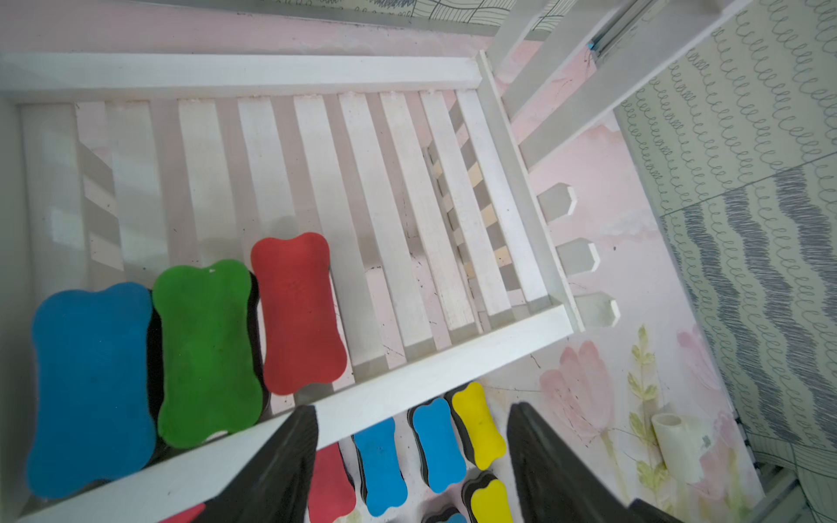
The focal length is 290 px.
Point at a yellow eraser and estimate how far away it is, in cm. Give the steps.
Position in the image: (484, 443)
Edges: (459, 433), (493, 420)
Span in the image = sqrt((493 - 459)^2 + (433 - 420)^2) = 36 px
True span ≈ 3.7 cm
Depth = focal length * true span / span in the image = 290 * 3.7 / 36 = 29.8 cm
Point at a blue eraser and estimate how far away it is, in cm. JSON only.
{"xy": [97, 433], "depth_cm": 11.1}
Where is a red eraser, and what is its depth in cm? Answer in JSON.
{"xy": [306, 353], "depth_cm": 13.8}
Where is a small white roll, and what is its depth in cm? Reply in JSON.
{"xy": [681, 442], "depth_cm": 34.4}
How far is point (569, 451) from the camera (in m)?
0.072
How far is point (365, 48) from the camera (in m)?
0.381
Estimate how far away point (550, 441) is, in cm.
7.4
